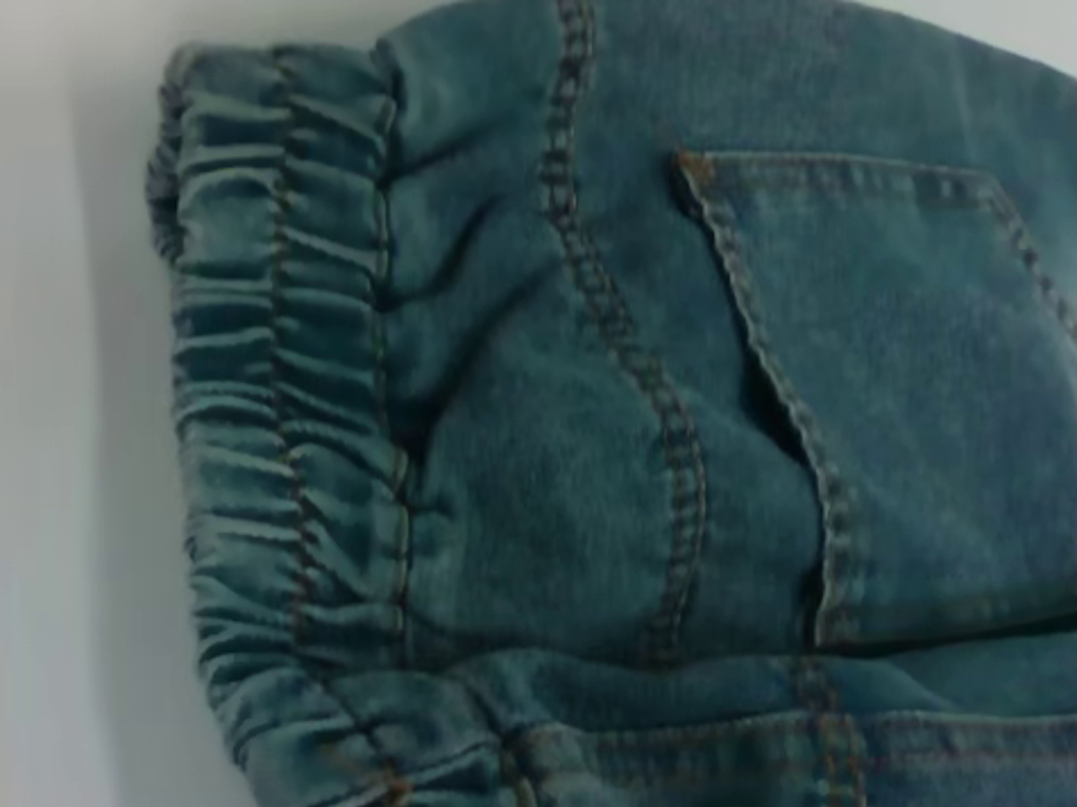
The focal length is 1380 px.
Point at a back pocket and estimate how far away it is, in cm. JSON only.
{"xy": [939, 379], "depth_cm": 31.7}
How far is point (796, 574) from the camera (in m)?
0.27
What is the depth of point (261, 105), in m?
0.23
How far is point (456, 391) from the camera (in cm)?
24.3
